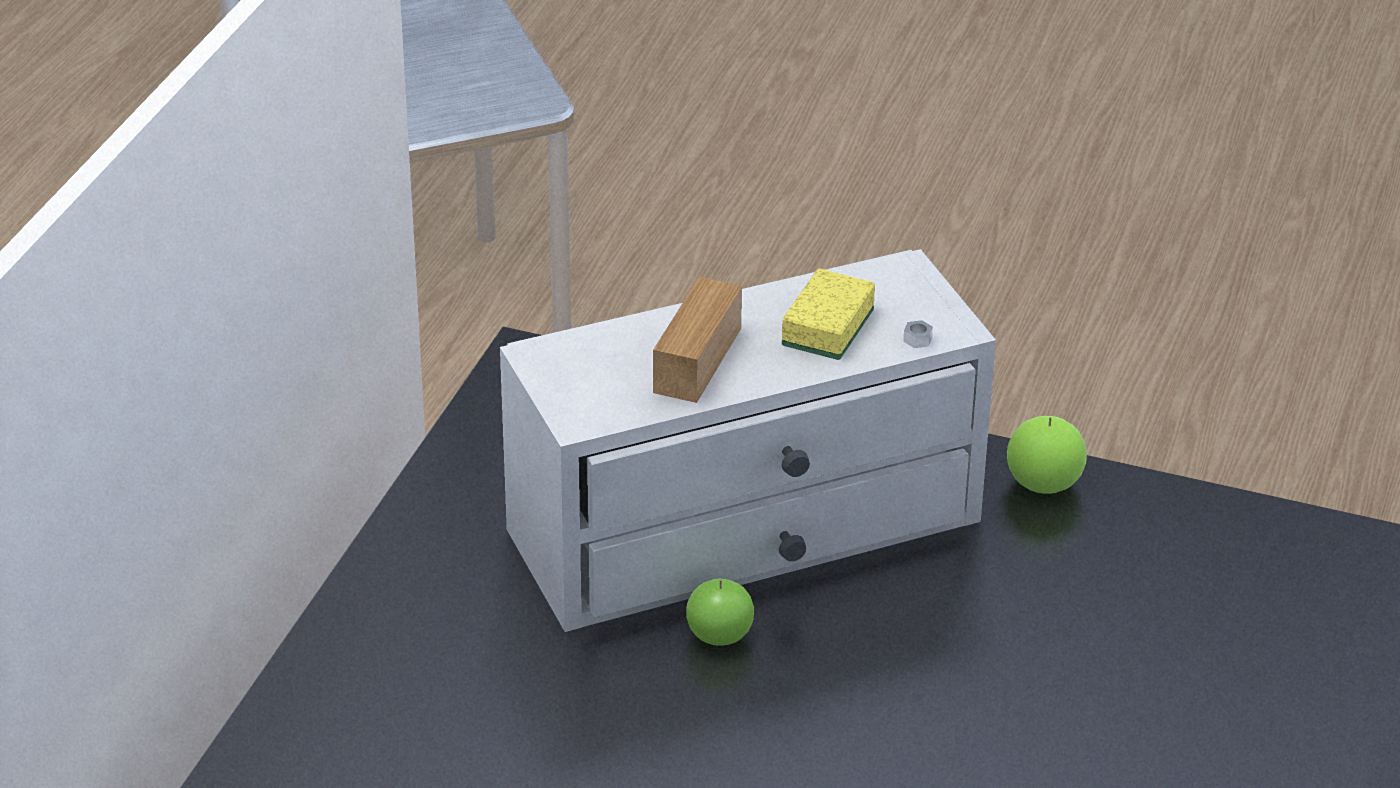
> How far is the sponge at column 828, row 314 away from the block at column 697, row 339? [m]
0.15 meters
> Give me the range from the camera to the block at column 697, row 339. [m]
2.89 meters
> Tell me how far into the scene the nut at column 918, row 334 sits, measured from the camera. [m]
2.96 meters
